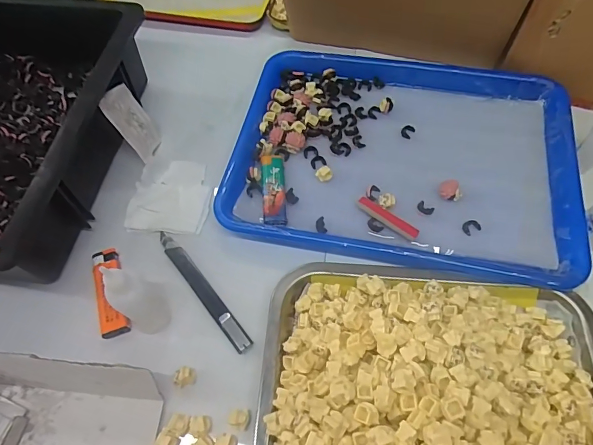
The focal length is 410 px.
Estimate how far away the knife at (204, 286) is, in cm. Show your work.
Edges: (160, 231), (247, 349)
Real size parallel to the image plane ≈ 13.2 cm
Size in pixels = √((247 - 160)² + (349 - 231)²) = 147 px
Distance from the camera = focal length × real size / size in pixels = 410 × 13.2 / 147 = 36.8 cm
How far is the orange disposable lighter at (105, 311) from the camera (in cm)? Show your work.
Edges: (102, 250), (116, 335)
Real size parallel to the image plane ≈ 7.7 cm
Size in pixels = √((116 - 102)² + (335 - 250)²) = 86 px
Distance from the camera = focal length × real size / size in pixels = 410 × 7.7 / 86 = 36.7 cm
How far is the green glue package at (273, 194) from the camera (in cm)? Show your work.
Edges: (271, 155), (275, 225)
Real size parallel to the image plane ≈ 6.9 cm
Size in pixels = √((275 - 271)² + (225 - 155)²) = 70 px
Distance from the camera = focal length × real size / size in pixels = 410 × 6.9 / 70 = 40.4 cm
